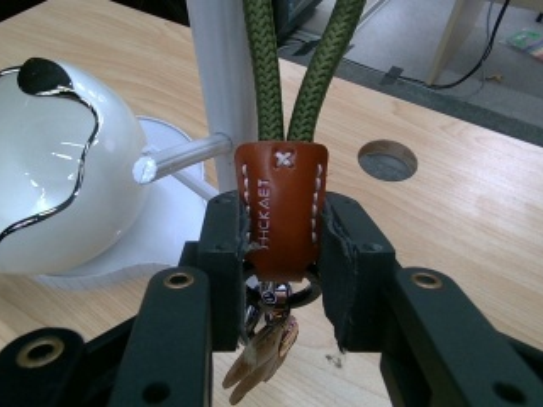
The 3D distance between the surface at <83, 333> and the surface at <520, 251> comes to 30.0cm.
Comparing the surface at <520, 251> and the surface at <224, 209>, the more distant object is the surface at <520, 251>.
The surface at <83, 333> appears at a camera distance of 23.0cm.
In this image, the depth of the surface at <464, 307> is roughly 6.4cm.
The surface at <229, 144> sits 13.7cm from the camera.
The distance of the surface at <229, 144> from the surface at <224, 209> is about 5.2cm.
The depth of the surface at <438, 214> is 28.6cm.
